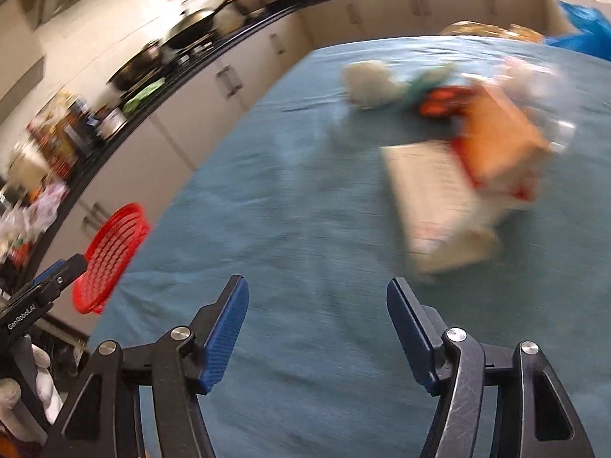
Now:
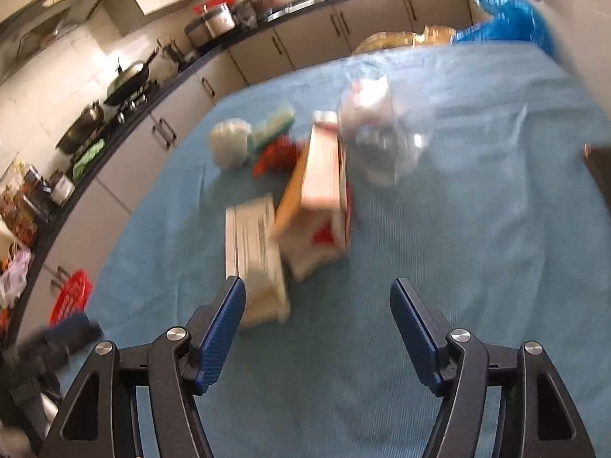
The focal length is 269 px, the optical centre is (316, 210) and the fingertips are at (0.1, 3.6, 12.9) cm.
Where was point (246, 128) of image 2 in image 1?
[392, 70]
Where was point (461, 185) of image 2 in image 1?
[596, 169]
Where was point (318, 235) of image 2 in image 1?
[514, 187]
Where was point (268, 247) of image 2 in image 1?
[461, 190]
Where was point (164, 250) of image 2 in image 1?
[283, 185]
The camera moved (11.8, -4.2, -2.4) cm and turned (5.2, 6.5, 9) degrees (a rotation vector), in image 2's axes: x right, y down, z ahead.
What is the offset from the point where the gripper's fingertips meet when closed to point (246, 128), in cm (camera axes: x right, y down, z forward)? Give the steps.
In image 1: (392, 70)
Lens distortion: too large to triangulate
Estimated depth ~ 31.7 cm
Right of the camera ~ -8.7 cm
Down from the camera ~ -10.3 cm
Offset = (right, down, depth) - fingertips = (-8.7, -10.3, 31.7) - (0.1, 3.6, 12.9) = (-8.8, -13.9, 18.8) cm
Would closing now pinch that exact spot? no
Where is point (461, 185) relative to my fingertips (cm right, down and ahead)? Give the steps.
In image 1: (596, 169)
Lens distortion: too large to triangulate
Estimated depth ~ 19.5 cm
Right of the camera ~ 11.8 cm
Down from the camera ~ -2.1 cm
Offset = (right, down, depth) - fingertips = (11.8, -2.1, 19.5) - (0.1, 3.6, 12.9) = (11.7, -5.7, 6.6) cm
Would closing now pinch that exact spot? no
